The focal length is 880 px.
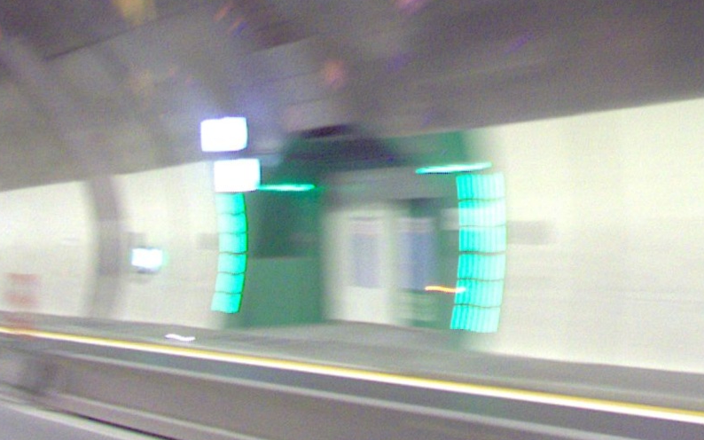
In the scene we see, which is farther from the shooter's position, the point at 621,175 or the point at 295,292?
the point at 295,292

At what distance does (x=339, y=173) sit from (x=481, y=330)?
4.95 metres

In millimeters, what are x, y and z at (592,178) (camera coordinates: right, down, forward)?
(2947, -499, 10545)

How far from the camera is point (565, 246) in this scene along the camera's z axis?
10924mm

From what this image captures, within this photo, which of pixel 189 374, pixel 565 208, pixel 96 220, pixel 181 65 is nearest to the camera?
pixel 565 208

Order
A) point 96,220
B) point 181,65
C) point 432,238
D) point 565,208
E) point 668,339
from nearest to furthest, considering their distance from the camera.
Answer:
point 668,339, point 565,208, point 432,238, point 181,65, point 96,220

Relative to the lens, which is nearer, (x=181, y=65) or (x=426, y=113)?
(x=426, y=113)

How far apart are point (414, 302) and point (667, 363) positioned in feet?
18.7

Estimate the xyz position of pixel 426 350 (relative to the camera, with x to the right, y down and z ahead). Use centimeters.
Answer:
(107, 179, 1239)

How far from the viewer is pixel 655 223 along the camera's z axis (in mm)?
9915

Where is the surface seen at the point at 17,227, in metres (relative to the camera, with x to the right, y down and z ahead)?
(-8.46, 0.20, 24.36)

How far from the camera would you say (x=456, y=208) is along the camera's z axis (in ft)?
40.5

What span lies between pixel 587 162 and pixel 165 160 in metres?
9.86

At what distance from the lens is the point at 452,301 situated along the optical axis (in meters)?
13.5

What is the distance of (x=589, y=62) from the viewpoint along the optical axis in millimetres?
10114

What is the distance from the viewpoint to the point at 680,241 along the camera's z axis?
31.7ft

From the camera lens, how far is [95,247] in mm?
21002

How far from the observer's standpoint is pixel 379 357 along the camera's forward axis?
1218 centimetres

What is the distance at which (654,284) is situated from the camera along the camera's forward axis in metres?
9.86

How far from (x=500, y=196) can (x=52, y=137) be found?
41.4ft

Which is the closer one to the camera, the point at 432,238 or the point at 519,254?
the point at 519,254

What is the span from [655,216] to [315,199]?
7482mm

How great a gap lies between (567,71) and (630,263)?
7.80 feet
